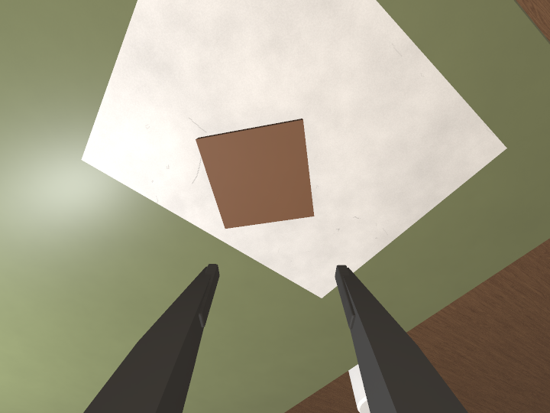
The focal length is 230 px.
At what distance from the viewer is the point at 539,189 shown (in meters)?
0.20

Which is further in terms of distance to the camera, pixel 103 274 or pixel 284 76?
pixel 103 274

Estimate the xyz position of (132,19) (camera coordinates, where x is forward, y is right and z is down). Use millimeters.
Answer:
(148, -91, -119)

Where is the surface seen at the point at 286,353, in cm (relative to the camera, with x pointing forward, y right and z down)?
(31.7, 1.5, 20.1)

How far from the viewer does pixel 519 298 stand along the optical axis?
1.22 m

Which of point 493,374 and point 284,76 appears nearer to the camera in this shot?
point 284,76

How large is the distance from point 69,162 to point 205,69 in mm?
141

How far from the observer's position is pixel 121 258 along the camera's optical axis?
24.3 cm

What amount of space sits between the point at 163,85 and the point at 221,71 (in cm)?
4.3

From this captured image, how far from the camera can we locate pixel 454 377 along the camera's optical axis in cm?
158.8

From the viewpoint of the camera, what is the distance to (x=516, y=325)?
132.3cm

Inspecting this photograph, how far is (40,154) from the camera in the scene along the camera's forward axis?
192 millimetres

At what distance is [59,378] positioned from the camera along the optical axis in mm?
360

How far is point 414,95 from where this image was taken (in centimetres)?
16.5

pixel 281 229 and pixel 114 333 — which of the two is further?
pixel 114 333

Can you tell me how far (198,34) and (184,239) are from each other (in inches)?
6.63

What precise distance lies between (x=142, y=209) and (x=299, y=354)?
27.2 centimetres
